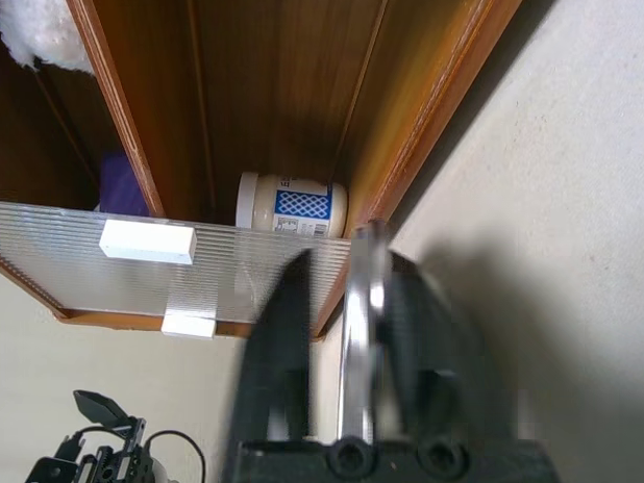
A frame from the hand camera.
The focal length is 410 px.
Q1. If I'm looking through this camera, how far away is the spot at [188, 97] (mm)? Digits only.
A1. 381

Q2. How far is the purple box at [119, 182] from where the picture was taken (mm)? Digits only.
A2. 423

Q3. 270 mm — is the spot at [279, 146] closer than that to the camera? True or false?
A3. false

Q4. Roughly how far is the purple box at [119, 182] from the spot at [188, 97] in the actual scene (mm)? Digits only.
A4. 121

